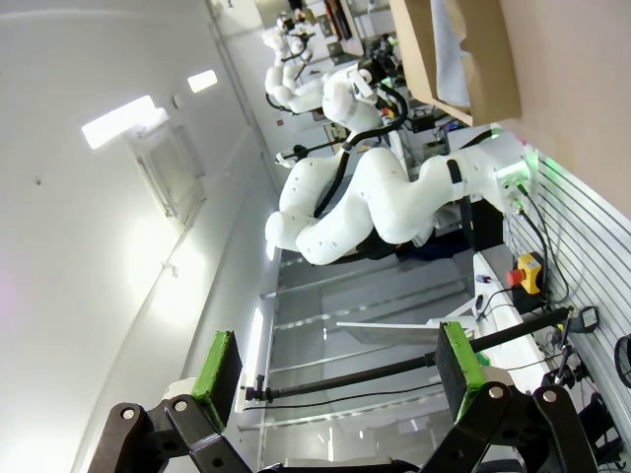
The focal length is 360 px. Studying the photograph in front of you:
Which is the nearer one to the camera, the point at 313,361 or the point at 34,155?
the point at 34,155

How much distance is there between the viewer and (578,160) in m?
0.340

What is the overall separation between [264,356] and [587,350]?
3111 mm

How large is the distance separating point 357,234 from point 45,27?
8.090 feet

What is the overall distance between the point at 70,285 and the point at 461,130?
257.4cm

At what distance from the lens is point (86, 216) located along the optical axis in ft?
5.960

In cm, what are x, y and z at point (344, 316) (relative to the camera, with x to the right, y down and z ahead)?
(25.3, 78.5, 371.1)

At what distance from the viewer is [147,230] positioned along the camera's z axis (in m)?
2.383

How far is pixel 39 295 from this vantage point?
1.368 m

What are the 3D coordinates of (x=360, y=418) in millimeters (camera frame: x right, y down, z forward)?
(316, 1399, 2604)

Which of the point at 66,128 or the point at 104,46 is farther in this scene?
the point at 104,46

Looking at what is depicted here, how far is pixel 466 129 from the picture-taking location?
87.24 inches

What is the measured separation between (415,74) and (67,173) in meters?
1.990

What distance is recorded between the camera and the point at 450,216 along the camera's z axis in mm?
2724

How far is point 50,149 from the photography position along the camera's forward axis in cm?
160.1

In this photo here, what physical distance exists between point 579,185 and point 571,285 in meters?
0.244

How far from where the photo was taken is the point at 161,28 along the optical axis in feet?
10.218

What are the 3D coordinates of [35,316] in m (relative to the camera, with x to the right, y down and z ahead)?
(-1.363, 0.357, 1.301)

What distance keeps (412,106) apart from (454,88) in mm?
1986

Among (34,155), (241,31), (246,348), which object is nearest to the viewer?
(34,155)

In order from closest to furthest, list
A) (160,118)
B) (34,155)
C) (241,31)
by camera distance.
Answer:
(34,155) < (160,118) < (241,31)

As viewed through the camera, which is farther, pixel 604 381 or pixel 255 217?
pixel 255 217

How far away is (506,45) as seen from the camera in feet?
1.294
